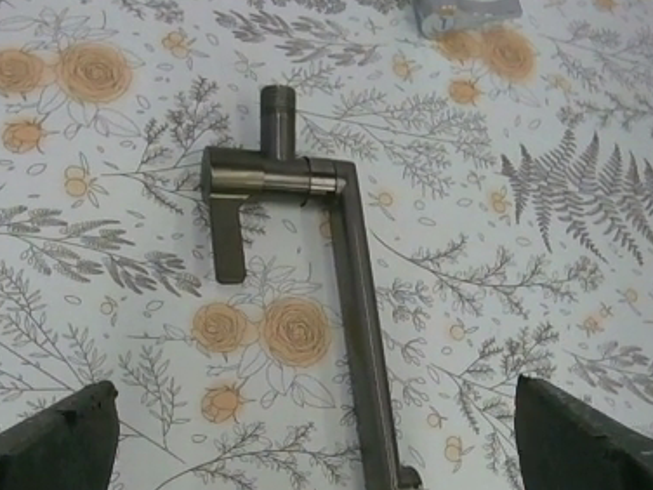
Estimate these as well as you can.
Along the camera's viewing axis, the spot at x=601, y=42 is 52.8 cm out.
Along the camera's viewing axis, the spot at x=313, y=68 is 43.3 cm out.
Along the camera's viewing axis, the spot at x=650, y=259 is 45.9 cm out.
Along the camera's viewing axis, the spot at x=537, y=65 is 49.6 cm out.
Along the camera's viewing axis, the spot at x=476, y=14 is 46.3 cm out.
